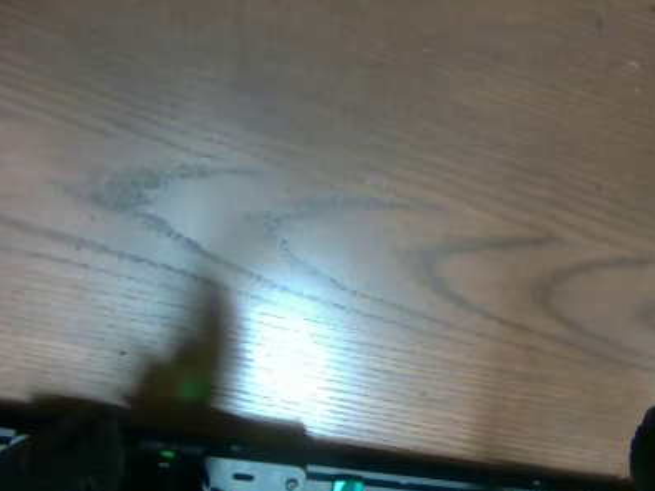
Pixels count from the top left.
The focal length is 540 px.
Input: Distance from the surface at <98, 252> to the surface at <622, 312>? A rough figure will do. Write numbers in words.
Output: Fifteen inches.
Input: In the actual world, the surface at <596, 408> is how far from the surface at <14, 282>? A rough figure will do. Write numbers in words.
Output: Eighteen inches.
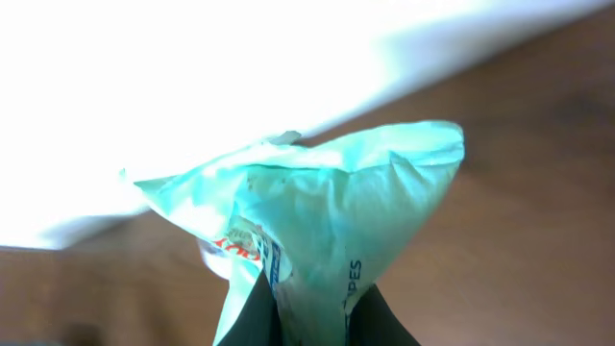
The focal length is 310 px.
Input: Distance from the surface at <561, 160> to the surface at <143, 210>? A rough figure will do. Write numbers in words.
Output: Twenty-five inches.
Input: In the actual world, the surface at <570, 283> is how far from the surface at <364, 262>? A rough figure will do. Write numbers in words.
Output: Nine inches.
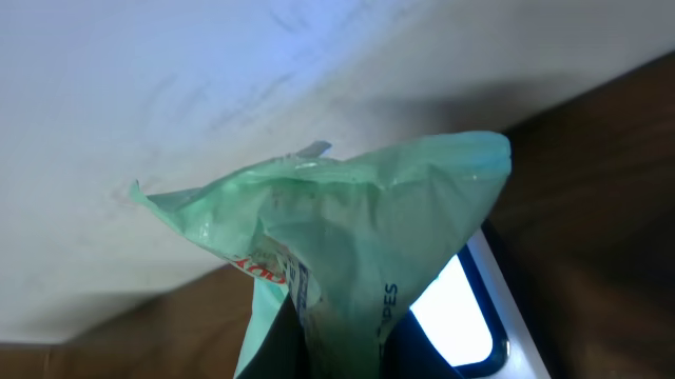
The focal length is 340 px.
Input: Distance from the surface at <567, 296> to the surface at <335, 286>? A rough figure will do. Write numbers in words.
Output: Seven inches.
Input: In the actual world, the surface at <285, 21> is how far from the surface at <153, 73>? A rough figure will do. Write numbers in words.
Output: Three inches.
